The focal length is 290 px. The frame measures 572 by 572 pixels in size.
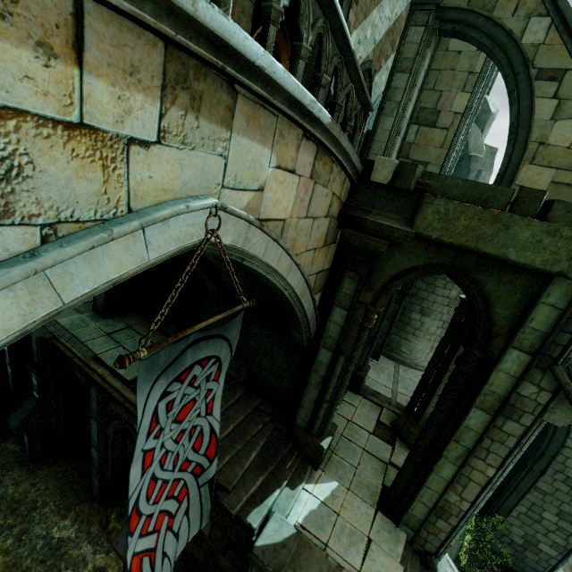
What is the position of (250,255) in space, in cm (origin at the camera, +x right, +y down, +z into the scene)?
(-47, -41, 379)

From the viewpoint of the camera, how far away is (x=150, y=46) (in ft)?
6.28

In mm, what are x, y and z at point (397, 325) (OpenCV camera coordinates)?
(5717, 2044, 14695)

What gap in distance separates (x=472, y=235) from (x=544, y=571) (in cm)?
1247

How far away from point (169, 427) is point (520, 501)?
12.2 meters

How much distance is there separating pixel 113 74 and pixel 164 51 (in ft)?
1.43

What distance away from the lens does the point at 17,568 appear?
821cm

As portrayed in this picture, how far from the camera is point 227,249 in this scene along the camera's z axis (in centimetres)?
338

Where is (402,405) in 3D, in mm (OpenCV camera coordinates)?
(4801, 4912, 11773)

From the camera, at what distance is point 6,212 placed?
63.7 inches

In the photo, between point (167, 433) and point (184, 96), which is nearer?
point (184, 96)

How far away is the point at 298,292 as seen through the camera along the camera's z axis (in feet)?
18.5

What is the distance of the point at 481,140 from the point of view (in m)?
17.4

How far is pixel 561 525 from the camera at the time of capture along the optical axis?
9000mm

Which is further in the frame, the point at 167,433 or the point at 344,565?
the point at 344,565

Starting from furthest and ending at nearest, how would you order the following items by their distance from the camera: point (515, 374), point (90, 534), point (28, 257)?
point (90, 534) → point (515, 374) → point (28, 257)

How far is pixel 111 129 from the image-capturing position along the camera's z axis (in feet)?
6.24

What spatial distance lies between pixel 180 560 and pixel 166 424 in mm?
8448

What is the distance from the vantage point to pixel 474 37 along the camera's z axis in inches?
305

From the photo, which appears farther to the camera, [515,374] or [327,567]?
[327,567]

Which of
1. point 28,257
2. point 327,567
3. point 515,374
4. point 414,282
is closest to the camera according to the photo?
point 28,257

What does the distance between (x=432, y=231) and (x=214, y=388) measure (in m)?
4.77

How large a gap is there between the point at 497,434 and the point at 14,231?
790cm
